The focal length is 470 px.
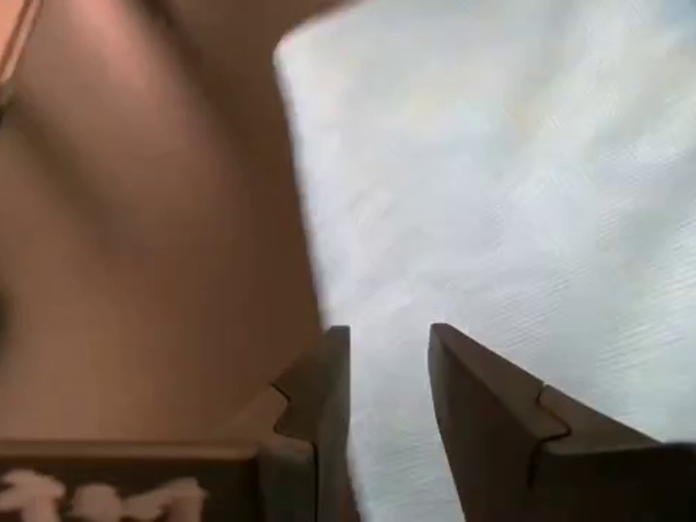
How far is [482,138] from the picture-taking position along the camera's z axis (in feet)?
0.568

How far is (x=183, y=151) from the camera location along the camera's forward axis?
227 millimetres

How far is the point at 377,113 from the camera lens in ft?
0.642

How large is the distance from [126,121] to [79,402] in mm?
151

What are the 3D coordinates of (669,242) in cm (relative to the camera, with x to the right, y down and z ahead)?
(9.3, -0.5, 13.6)

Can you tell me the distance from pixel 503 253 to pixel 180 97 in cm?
18.8

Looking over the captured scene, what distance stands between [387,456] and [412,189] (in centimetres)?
9.2

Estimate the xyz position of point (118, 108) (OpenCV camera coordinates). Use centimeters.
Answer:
(-13.0, -8.6, 26.3)

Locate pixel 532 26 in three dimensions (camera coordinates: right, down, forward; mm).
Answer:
(74, -94, 190)

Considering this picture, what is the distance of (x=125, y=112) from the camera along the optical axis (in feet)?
0.846

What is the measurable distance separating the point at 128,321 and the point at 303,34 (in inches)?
6.33

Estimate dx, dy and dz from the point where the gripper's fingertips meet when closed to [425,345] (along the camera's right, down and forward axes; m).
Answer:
(0.014, 0.007, 0.036)

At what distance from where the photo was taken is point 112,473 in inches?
1.35

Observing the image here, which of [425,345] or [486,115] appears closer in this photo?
[425,345]

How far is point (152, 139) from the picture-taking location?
239mm

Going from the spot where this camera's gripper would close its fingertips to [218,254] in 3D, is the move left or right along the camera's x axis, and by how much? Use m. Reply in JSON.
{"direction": "left", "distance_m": 0.062}

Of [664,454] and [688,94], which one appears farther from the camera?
[688,94]

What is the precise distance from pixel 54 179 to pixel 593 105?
26.0 cm

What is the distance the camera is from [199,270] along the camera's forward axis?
189 millimetres

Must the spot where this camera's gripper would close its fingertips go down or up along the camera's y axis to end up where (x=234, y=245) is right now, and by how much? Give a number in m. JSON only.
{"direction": "up", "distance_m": 0.025}

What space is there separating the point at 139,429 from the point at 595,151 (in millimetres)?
184

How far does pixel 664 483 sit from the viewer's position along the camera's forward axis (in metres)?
0.038

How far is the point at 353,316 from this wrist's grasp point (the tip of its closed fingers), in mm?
49

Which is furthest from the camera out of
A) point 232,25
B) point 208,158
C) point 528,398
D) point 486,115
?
point 232,25

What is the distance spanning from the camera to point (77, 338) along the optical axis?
19.5cm

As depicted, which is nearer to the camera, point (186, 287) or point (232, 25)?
point (186, 287)

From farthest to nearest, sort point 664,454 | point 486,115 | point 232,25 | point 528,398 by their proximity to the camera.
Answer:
point 232,25 → point 486,115 → point 528,398 → point 664,454
